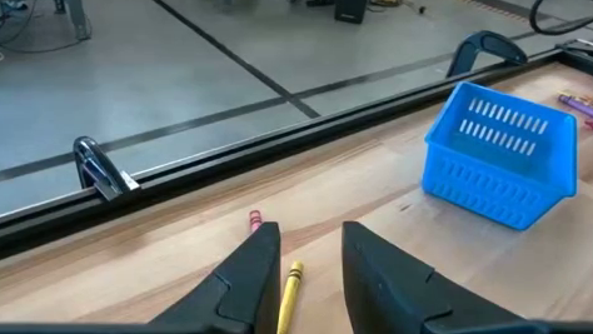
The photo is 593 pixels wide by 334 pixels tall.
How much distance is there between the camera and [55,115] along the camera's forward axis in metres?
1.918

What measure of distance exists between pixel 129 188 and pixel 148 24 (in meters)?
3.096

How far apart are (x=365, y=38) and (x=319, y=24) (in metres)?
0.421

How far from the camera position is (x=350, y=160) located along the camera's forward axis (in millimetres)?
400

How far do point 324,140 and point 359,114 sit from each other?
0.058 meters

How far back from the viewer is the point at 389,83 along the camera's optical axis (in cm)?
269.7

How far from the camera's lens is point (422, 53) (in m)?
3.215

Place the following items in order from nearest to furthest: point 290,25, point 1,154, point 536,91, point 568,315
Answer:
point 568,315
point 536,91
point 1,154
point 290,25

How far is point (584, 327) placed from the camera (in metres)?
0.037

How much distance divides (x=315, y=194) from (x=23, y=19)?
3.360 m

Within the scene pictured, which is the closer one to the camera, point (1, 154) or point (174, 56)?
point (1, 154)

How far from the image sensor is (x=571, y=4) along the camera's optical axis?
4.853 meters

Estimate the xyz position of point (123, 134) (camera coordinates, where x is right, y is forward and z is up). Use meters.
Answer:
(-0.812, 1.858, 0.152)

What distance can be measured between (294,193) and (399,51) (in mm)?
3056

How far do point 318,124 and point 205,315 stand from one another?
37.2 cm

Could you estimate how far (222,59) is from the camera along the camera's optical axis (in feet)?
8.763

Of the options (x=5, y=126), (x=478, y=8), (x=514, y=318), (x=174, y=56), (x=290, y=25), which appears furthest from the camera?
(x=478, y=8)

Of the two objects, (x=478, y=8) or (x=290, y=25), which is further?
(x=478, y=8)

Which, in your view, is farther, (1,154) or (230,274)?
(1,154)

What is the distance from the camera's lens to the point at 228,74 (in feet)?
8.228

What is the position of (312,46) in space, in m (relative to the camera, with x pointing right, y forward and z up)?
(0.113, 3.048, 0.896)

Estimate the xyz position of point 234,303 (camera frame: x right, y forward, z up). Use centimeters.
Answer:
(-1.0, 6.3, -2.1)

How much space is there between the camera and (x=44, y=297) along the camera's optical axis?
0.244 metres
